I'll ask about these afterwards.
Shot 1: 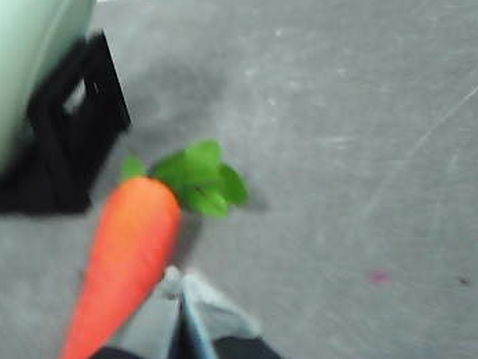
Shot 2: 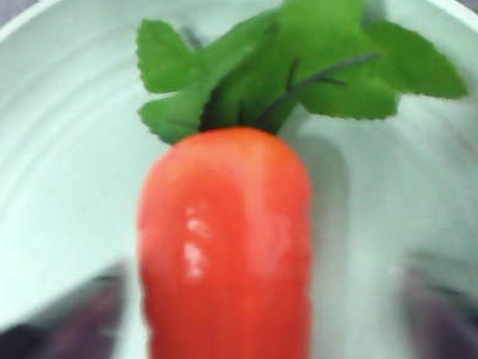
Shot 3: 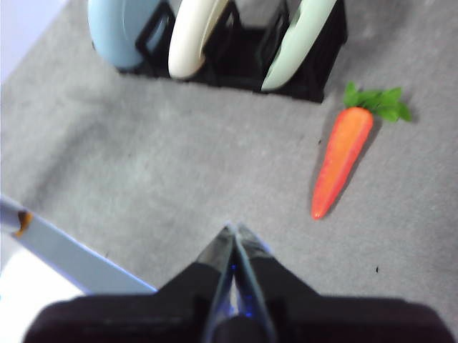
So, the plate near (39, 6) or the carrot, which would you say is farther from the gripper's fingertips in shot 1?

the plate

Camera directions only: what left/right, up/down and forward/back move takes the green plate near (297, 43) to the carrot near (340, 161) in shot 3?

right: 56 millimetres, down: 121 millimetres, forward: 34 millimetres

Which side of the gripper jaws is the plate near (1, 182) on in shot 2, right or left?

left

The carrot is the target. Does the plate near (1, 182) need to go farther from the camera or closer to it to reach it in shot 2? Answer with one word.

closer

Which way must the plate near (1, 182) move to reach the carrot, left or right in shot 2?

right

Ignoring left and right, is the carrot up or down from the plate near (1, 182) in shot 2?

down

